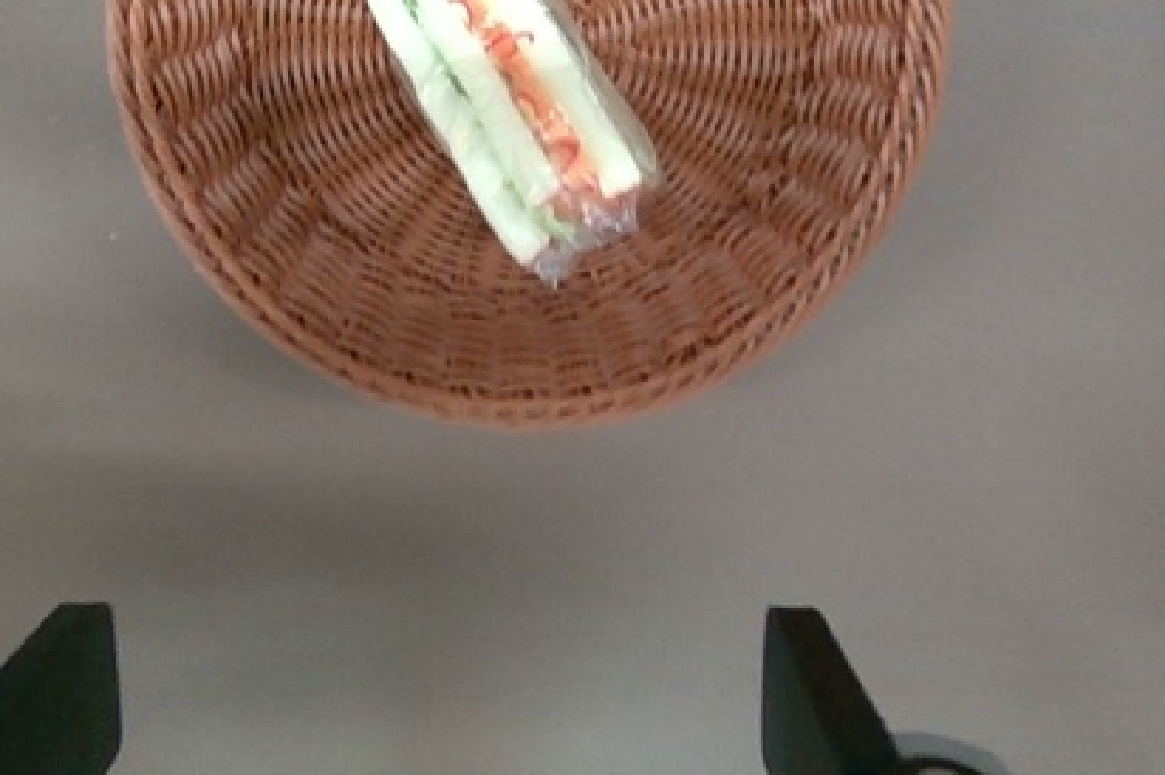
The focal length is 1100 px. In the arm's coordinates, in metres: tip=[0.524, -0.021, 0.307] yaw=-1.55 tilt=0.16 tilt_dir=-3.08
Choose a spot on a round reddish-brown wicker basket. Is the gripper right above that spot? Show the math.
Round reddish-brown wicker basket: pixel (270, 255)
Going straight down, the gripper lands at: (490, 159)
Gap right in the picture ≈ -0.086 m
Gap up in the picture ≈ -0.028 m
Picture right, in the arm's axes = (cos(yaw), sin(yaw)) = (cos(-1.55), sin(-1.55)) = (0.021, -1.000)
Picture up, in the arm's axes = (-sin(yaw), cos(yaw)) = (1.000, 0.021)
Move = gap right × picture right + gap up × picture up = -0.086 × (0.021, -1.000) + (-0.028) × (1.000, 0.021) = (-0.030, 0.085) m
Goal = tip + move = (0.524, -0.021) + (-0.030, 0.085) = (0.494, 0.064) m
Length of the move = √((-0.030)² + 0.085²) = 0.090 m
Lined up (within 0.02 m)? 0.090 ≥ 0.02, so no
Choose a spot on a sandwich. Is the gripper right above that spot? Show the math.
Sandwich: pixel (499, 74)
Going straight down, the gripper lands at: (490, 159)
Gap right in the picture ≈ 0.006 m
Gap up in the picture ≈ 0.050 m
Picture right, in the arm's axes = (cos(yaw), sin(yaw)) = (cos(-1.55), sin(-1.55)) = (0.021, -1.000)
Picture up, in the arm's axes = (-sin(yaw), cos(yaw)) = (1.000, 0.021)
Move = gap right × picture right + gap up × picture up = 0.006 × (0.021, -1.000) + 0.050 × (1.000, 0.021) = (0.050, -0.005) m
Goal = tip + move = (0.524, -0.021) + (0.050, -0.005) = (0.574, -0.026) m
Length of the move = √(0.050² + (-0.005)²) = 0.050 m
Lined up (within 0.02 m)? 0.050 ≥ 0.02, so no
